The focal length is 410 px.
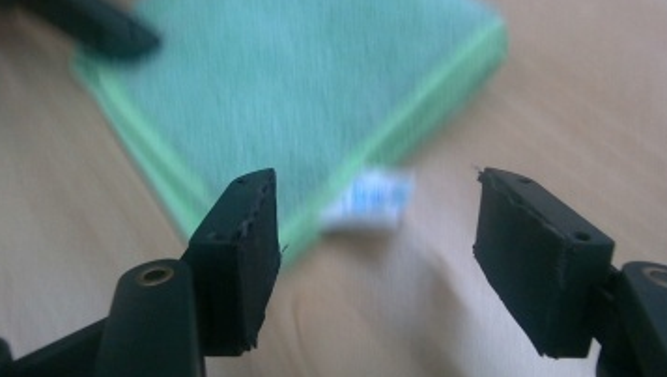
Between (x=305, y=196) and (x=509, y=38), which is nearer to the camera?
(x=305, y=196)

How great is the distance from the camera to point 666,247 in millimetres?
130

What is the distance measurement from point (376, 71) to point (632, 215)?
0.103m

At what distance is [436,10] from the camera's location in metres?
0.159

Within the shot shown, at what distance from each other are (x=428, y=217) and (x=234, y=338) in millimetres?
86

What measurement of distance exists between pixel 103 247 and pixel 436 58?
13.8cm

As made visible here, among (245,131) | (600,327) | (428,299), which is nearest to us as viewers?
(600,327)

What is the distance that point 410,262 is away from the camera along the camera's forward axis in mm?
134

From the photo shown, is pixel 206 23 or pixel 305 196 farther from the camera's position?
pixel 206 23

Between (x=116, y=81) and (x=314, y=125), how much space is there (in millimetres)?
87

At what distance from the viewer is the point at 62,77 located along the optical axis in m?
0.176

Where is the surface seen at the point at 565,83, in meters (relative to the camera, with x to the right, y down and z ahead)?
(0.093, -0.042, 0.159)

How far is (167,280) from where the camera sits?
6.5cm

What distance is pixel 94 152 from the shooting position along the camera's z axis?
0.523 feet

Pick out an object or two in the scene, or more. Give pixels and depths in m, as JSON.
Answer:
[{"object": "towel", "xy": [292, 73], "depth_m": 0.159}]

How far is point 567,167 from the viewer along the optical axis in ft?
0.472

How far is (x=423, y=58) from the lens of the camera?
15.2 centimetres

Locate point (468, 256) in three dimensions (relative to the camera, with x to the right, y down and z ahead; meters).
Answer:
(0.045, 0.022, 0.134)
